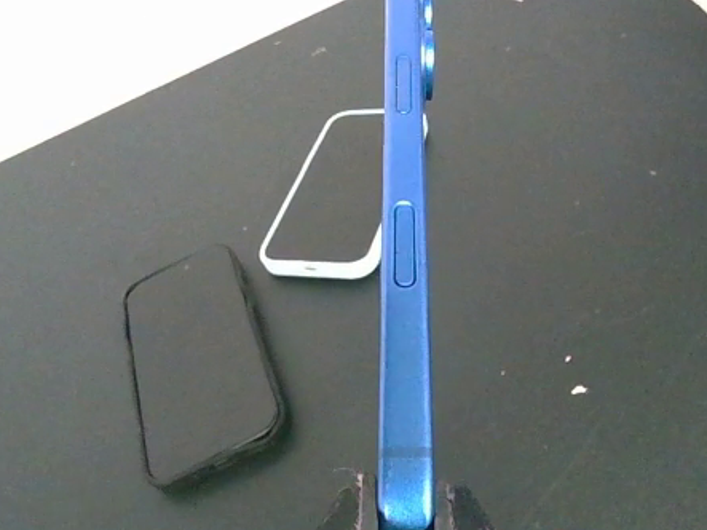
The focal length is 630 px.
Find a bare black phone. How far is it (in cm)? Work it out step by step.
Position in the image: (206, 387)
Endpoints: (134, 386), (265, 345)
Size in pixels = sqrt((265 - 134)^2 + (386 - 345)^2) = 137 px
Actual size ≈ 7.5 cm
Depth = focal length * actual size / size in pixels = 630 * 7.5 / 137 = 34.5 cm
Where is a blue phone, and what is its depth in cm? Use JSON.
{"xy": [406, 510], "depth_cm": 8.7}
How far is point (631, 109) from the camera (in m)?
0.409
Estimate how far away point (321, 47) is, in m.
0.557
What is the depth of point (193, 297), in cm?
37.0
